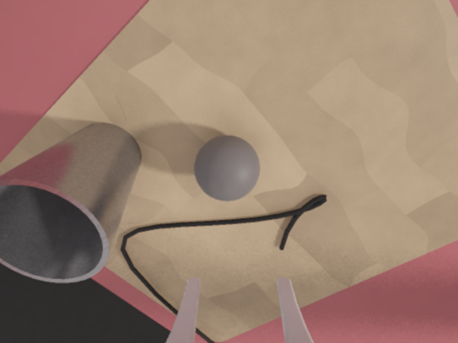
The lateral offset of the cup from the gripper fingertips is 116 millimeters to the left.
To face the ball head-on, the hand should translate 6 millimeters to the left and 10 millimeters up.
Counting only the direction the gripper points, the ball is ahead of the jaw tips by 68 millimeters.
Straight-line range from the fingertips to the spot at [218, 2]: 143 millimeters.
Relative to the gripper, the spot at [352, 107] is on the right.
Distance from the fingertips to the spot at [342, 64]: 135 millimeters.
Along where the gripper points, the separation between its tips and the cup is 62 millimeters.
